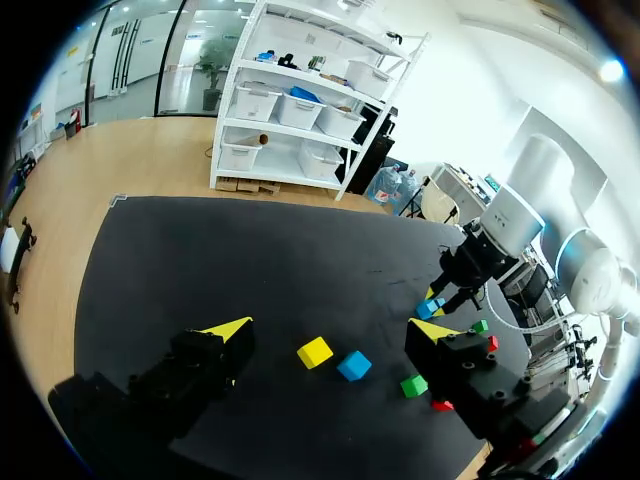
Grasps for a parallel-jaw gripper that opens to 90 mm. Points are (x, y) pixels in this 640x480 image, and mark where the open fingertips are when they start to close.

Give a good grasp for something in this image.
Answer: [[307, 326], [321, 383]]

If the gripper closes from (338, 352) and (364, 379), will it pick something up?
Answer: Yes

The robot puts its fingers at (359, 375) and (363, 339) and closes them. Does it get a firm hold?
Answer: No

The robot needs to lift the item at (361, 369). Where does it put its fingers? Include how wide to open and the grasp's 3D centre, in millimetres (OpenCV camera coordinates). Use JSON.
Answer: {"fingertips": [[339, 347], [362, 385]], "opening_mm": 67, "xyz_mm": [30, 171, 257]}

